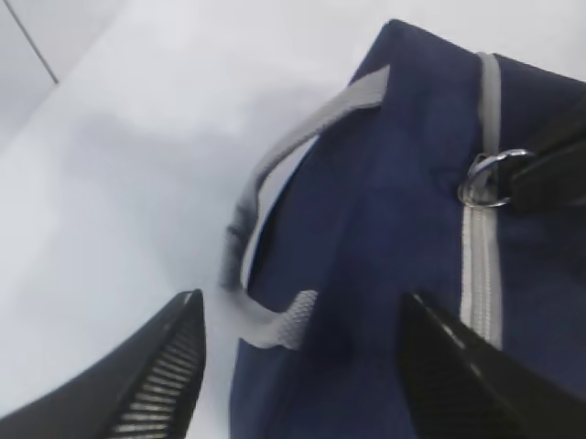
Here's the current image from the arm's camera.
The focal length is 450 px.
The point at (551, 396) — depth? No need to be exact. Approximately 7 centimeters.
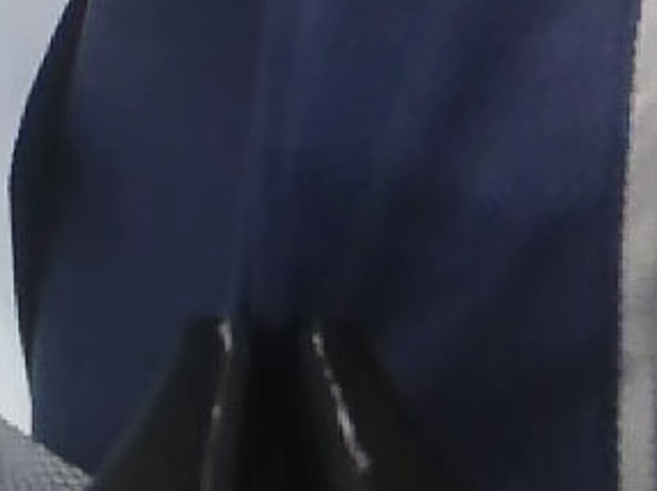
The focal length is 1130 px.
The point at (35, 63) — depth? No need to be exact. Approximately 31 centimeters.
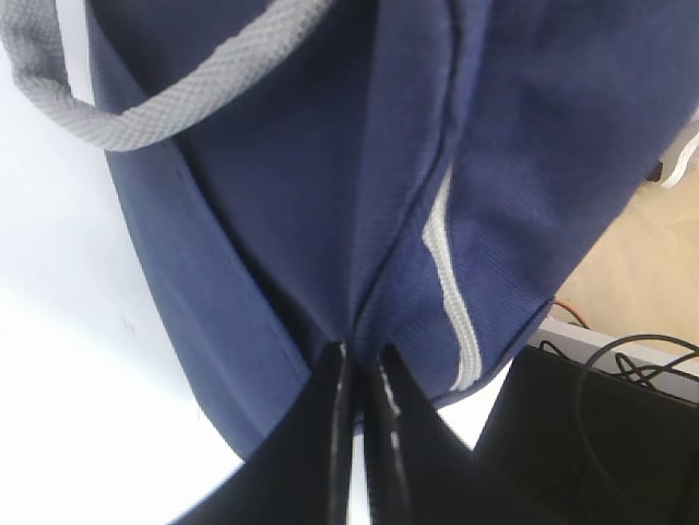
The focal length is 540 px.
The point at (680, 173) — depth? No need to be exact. Approximately 128 centimeters.
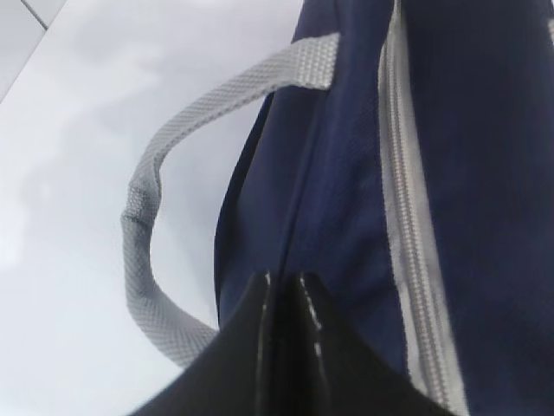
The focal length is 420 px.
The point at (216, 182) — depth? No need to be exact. Approximately 34 centimeters.
